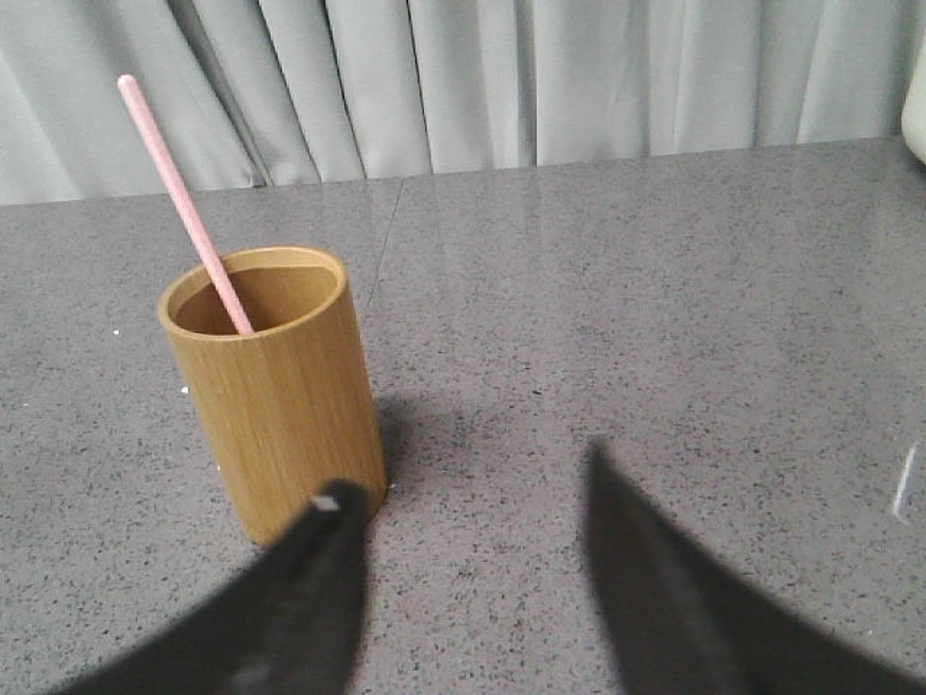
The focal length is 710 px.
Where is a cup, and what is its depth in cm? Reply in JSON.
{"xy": [281, 394], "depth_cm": 29.9}
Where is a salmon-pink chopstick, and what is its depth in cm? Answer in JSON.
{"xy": [130, 90], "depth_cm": 31.3}
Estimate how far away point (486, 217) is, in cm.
64.7
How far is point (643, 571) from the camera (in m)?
0.083
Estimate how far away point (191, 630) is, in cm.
7.3
